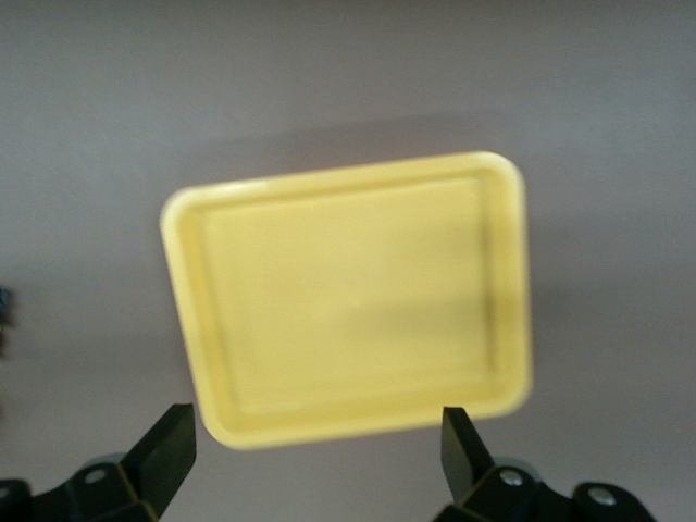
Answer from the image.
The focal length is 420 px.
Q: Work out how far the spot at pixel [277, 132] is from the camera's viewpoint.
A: 397 mm
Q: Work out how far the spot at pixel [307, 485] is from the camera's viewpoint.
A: 467 mm
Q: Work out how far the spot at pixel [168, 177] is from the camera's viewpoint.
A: 403 mm
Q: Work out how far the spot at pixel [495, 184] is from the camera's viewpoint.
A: 399 mm
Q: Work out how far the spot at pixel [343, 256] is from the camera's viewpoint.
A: 420 mm
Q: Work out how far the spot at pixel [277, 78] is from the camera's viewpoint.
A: 389 mm
